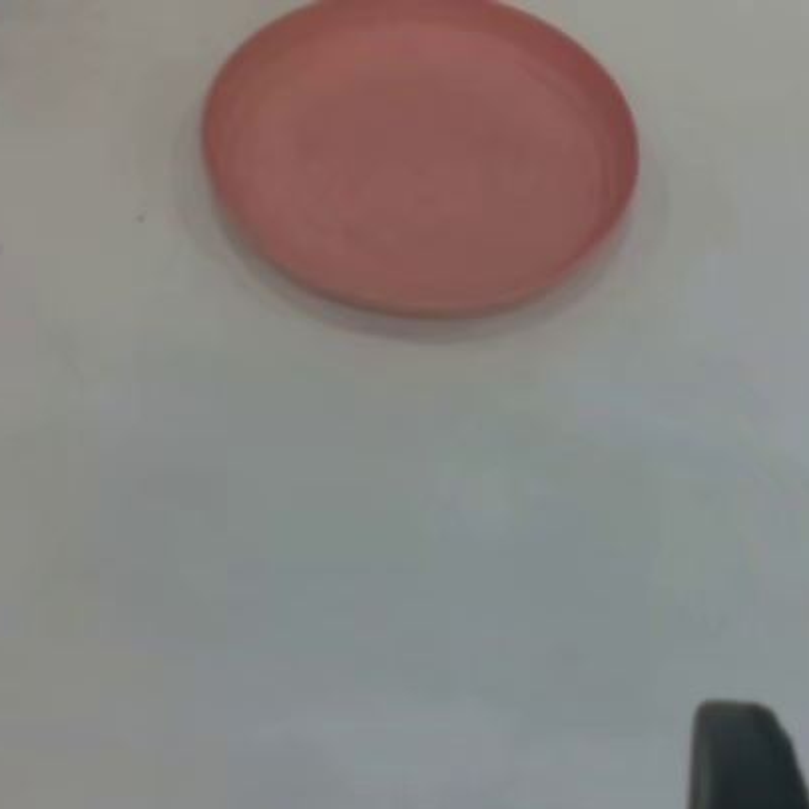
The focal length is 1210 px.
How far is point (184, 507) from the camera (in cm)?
47.7
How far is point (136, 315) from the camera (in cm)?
52.2
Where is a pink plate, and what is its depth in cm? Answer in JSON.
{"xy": [419, 158], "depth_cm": 57.7}
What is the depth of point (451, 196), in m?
0.57
